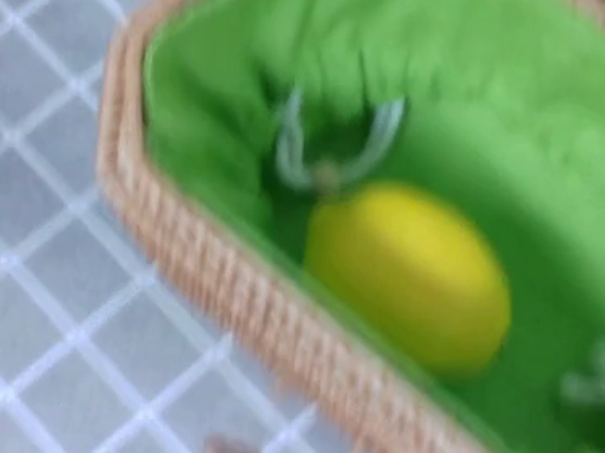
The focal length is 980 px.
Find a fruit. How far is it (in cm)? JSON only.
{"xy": [390, 249], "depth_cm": 41.1}
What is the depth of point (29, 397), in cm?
42.3
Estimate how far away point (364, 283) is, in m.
0.413
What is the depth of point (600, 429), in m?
0.413
